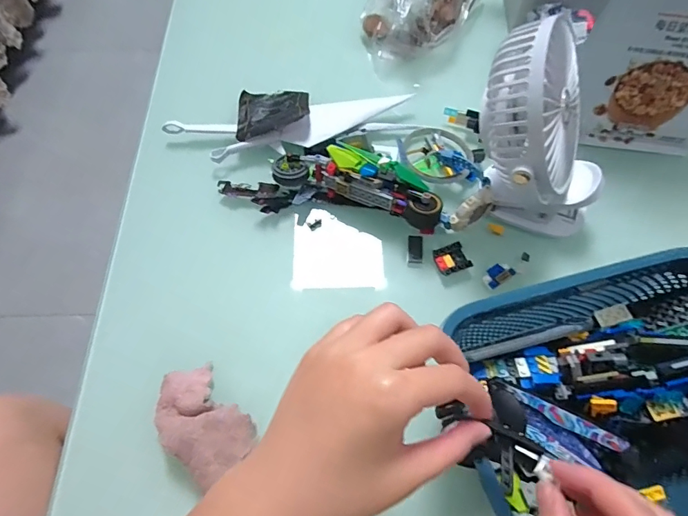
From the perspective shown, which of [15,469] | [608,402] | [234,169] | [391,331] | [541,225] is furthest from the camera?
[234,169]

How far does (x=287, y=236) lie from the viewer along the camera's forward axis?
47.5 centimetres

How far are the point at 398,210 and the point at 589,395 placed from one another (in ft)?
0.773

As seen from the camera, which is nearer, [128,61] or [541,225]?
[541,225]

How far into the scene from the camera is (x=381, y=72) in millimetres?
589

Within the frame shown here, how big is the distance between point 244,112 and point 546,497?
19.29 inches

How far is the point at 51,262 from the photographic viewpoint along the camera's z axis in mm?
1060

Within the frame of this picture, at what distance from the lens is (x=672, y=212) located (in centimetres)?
54.3

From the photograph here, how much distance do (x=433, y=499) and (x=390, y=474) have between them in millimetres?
198

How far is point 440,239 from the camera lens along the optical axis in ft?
1.473

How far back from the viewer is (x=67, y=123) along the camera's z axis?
1.164 m

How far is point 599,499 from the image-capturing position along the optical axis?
0.187m

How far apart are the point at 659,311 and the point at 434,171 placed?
260 mm

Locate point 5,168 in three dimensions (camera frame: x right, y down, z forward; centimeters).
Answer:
(-82.0, -21.6, 102.1)

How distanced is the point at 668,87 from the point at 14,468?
72.0cm

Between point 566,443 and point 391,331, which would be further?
point 566,443

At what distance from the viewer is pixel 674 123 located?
0.483 m

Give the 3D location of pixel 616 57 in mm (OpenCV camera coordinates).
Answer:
(286, -211, 443)

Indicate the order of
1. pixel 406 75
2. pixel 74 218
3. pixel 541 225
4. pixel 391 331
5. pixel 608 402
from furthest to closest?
pixel 74 218 → pixel 406 75 → pixel 541 225 → pixel 608 402 → pixel 391 331

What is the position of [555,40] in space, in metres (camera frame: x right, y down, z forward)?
(0.169, -0.174, 0.337)

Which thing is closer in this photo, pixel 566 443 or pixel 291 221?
pixel 566 443

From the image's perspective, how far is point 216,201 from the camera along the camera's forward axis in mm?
474

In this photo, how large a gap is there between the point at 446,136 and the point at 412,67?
15.3cm
